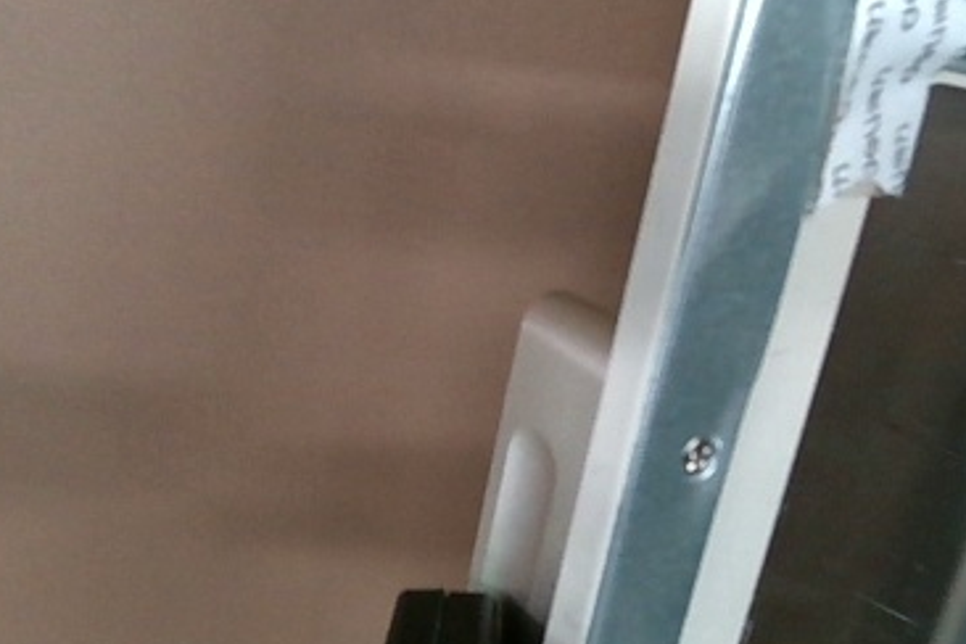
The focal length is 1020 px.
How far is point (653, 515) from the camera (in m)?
0.13
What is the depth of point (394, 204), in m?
0.23
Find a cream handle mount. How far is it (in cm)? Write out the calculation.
Location: (547, 439)
Edge pixels: (508, 592), (574, 301)
Span in pixels = √((574 − 508)² + (592 − 301)²) = 298 px
Physical span ≈ 4.8 cm
Distance from the camera = focal length × physical span / span in pixels = 1020 × 4.8 / 298 = 16.4 cm
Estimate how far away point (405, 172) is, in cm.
23.3
